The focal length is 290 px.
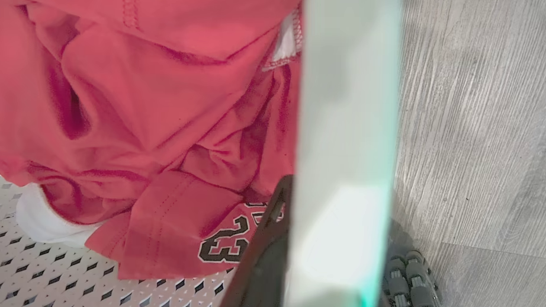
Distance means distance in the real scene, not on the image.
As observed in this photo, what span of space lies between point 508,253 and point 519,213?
0.06m

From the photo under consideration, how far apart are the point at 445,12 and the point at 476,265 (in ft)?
1.10

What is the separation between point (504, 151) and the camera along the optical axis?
1.086ft

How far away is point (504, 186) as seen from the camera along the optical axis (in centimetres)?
34.3

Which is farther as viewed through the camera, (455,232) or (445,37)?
(455,232)

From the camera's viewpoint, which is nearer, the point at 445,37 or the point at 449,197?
the point at 445,37

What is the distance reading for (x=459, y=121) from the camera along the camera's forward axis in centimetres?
33.3

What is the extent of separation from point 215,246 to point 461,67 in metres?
0.32

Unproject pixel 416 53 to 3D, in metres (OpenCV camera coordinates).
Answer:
(0.166, -0.116, 0.319)

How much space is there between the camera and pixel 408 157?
36.2 centimetres

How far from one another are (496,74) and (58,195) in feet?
1.38

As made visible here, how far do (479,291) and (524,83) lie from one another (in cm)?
29.4

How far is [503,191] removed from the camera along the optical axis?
346mm

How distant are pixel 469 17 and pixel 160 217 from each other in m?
0.36

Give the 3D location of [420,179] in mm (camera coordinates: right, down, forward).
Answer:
(191, 34, 367)

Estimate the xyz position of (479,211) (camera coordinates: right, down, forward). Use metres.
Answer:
(0.270, 0.077, 0.361)

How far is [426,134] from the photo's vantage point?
0.35 m

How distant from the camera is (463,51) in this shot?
306 millimetres

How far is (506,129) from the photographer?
323mm

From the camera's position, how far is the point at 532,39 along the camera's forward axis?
0.932 ft
